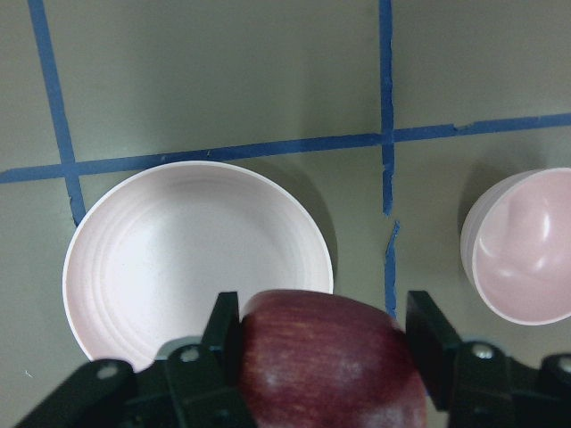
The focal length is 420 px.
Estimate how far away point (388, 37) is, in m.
0.308
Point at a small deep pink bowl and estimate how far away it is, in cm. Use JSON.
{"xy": [516, 231], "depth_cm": 35.8}
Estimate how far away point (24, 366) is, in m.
0.340
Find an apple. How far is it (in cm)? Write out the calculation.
Pixel: (327, 361)
Endpoints: (243, 358), (410, 358)
Span in pixels = 410 − 243 = 167 px
Actual span ≈ 5.4 cm
Depth = focal length × actual span / span in pixels = 420 × 5.4 / 167 = 13.6 cm
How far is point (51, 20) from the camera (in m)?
0.282
